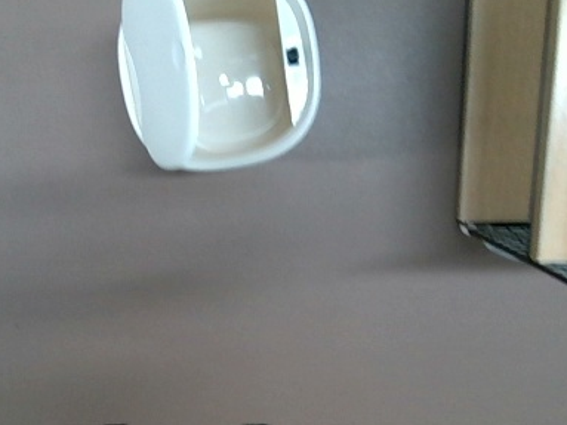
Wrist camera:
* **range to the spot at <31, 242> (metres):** 0.526
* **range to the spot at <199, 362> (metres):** 0.549
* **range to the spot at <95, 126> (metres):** 0.513
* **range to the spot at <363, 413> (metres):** 0.561
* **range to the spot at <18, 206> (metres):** 0.521
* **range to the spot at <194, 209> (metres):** 0.527
